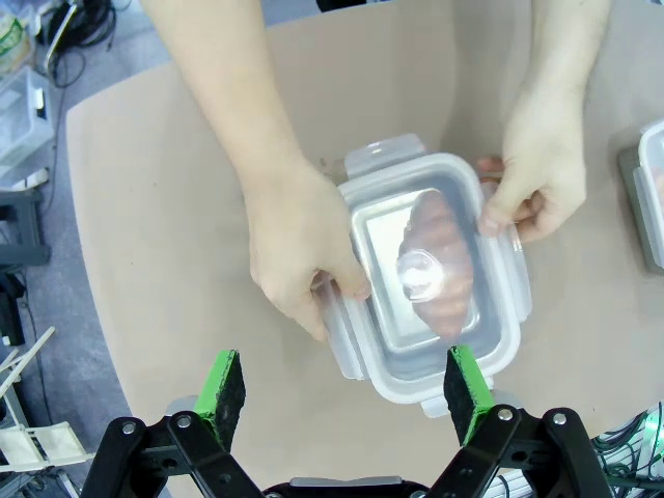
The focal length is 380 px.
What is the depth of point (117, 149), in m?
0.383
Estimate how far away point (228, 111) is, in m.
0.212
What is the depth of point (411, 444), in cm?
39.5
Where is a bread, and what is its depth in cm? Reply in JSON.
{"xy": [434, 264], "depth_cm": 33.2}
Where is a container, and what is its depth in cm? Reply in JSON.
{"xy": [395, 334], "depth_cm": 37.5}
